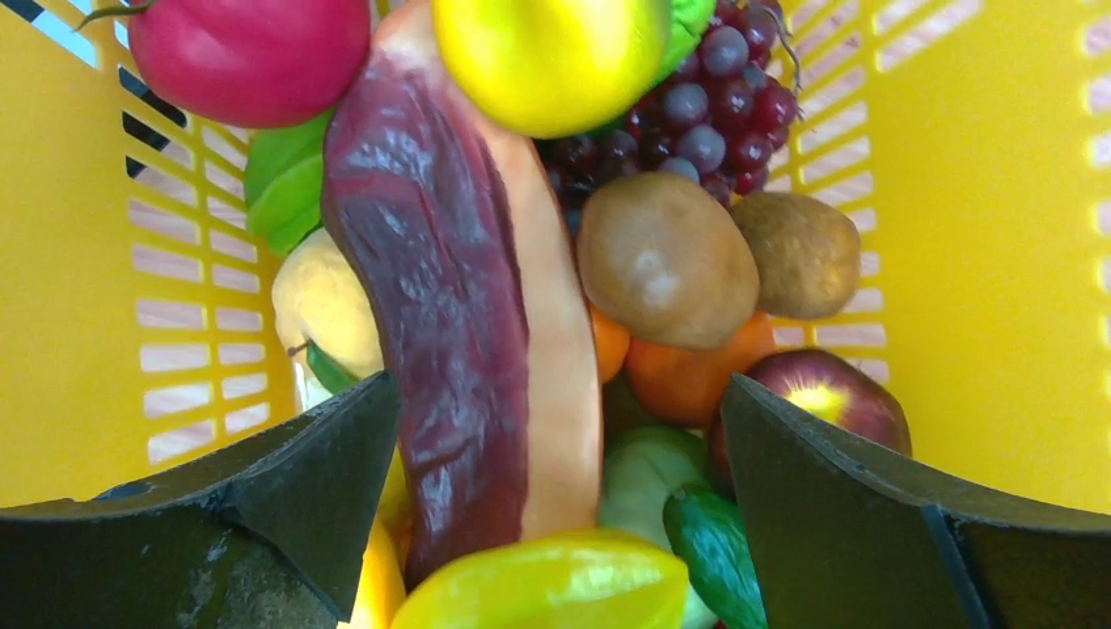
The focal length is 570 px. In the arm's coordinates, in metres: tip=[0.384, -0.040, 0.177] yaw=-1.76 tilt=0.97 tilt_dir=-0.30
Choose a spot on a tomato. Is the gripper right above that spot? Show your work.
Tomato: at (252, 62)
Going straight down, the gripper lands at: (533, 378)
Gap right in the picture ≈ -0.092 m
Gap up in the picture ≈ 0.095 m
Picture right, in the arm's axes = (cos(yaw), sin(yaw)) = (cos(-1.76), sin(-1.76)) = (-0.188, -0.982)
Picture up, in the arm's axes = (-sin(yaw), cos(yaw)) = (0.982, -0.188)
Move = gap right × picture right + gap up × picture up = -0.092 × (-0.188, -0.982) + 0.095 × (0.982, -0.188) = (0.111, 0.072) m
Goal = tip + move = (0.384, -0.040) + (0.111, 0.072) = (0.495, 0.032) m
Distance to move = √(0.111² + 0.072²) = 0.132 m
Lined up (within 0.02 m)? 0.132 ≥ 0.02, so no
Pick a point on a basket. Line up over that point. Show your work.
Basket: at (950, 143)
Going straight down, the gripper lands at: (533, 378)
Gap right in the picture ≈ 0.139 m
Gap up in the picture ≈ 0.084 m
Picture right, in the arm's axes = (cos(yaw), sin(yaw)) = (cos(-1.76), sin(-1.76)) = (-0.188, -0.982)
Picture up, in the arm's axes = (-sin(yaw), cos(yaw)) = (0.982, -0.188)
Move = gap right × picture right + gap up × picture up = 0.139 × (-0.188, -0.982) + 0.084 × (0.982, -0.188) = (0.056, -0.152) m
Goal = tip + move = (0.384, -0.040) + (0.056, -0.152) = (0.440, -0.192) m
Distance to move = √(0.056² + (-0.152)²) = 0.162 m
Lined up to begin with (within 0.02 m)? 0.162 ≥ 0.02, so no
